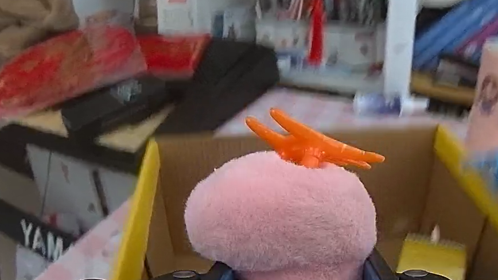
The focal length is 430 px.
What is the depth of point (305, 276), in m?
0.12
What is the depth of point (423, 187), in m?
0.37
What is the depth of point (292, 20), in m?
0.85
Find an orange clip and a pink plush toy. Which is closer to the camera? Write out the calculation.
Orange clip: at (306, 147), depth ≈ 13.3 cm
Pink plush toy: at (287, 217), depth ≈ 11.2 cm
Compare the depths: 11.2 < 13.3
Answer: pink plush toy
